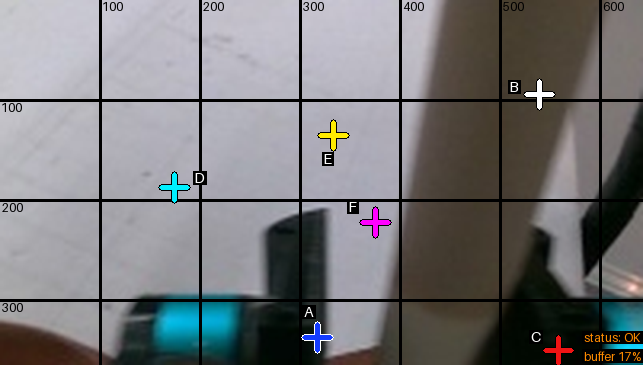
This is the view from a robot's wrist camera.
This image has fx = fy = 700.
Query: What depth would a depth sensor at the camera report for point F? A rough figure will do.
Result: 309 mm
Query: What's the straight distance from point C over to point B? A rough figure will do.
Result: 29 mm
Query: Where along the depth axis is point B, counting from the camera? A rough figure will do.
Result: 70 mm
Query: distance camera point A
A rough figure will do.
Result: 79 mm
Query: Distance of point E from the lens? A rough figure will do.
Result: 349 mm
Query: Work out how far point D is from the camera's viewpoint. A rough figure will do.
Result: 287 mm
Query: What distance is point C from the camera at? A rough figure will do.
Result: 76 mm
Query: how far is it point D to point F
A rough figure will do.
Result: 89 mm
